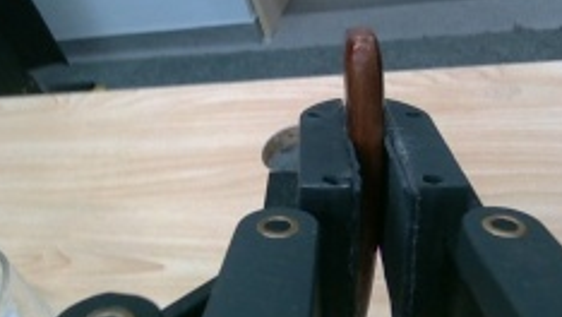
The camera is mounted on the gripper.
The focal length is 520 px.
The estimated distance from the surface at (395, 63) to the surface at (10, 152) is 110.0 centimetres.
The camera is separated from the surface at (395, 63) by 139.6 centimetres.
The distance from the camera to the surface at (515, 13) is 140.8 centimetres.
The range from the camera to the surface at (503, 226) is 6.9 centimetres.
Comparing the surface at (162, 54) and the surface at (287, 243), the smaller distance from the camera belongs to the surface at (287, 243).
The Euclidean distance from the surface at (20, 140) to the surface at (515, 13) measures 134.6 centimetres.
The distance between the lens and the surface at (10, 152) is 47.9 centimetres.
